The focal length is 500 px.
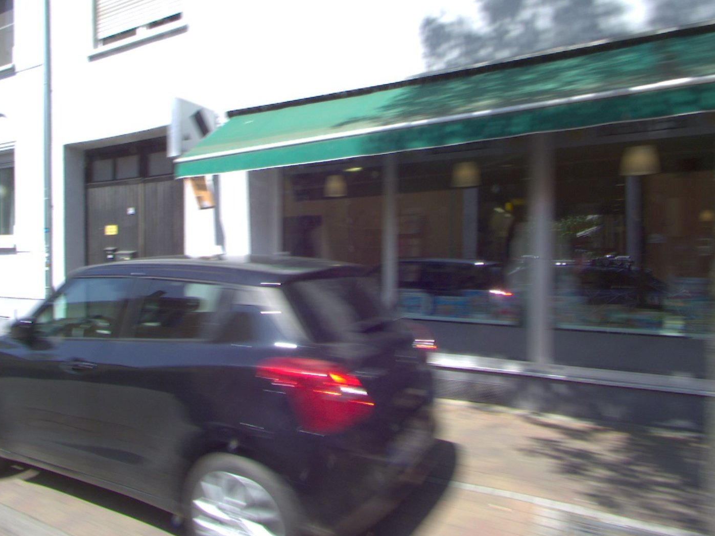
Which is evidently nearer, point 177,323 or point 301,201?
point 177,323

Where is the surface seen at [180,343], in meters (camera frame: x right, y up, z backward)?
(-1.06, -0.43, -2.91)

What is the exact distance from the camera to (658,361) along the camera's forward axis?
182 inches

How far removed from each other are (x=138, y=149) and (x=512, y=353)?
21.0 ft

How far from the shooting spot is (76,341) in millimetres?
3394

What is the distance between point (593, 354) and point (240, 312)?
3.65 meters

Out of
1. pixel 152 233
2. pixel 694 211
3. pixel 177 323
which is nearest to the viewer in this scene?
pixel 177 323

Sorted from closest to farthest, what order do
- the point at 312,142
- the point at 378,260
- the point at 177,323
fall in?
1. the point at 177,323
2. the point at 312,142
3. the point at 378,260

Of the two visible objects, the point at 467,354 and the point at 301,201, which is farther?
the point at 301,201

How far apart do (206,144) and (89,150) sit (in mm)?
3344

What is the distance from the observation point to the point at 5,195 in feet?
30.8

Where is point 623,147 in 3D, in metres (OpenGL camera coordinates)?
(2.34, 1.03, -4.70)

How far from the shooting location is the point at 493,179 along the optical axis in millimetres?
10216

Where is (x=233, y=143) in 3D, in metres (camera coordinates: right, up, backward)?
(-1.39, 1.33, -5.48)

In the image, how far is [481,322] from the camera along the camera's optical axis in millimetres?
5445

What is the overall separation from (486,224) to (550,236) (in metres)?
5.57

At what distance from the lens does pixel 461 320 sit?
5.42 metres

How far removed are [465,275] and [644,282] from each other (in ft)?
16.6

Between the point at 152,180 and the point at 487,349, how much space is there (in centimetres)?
564

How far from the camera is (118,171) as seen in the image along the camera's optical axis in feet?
26.8

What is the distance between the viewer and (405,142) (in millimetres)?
4208

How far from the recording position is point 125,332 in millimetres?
2721

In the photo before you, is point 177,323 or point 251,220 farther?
point 251,220
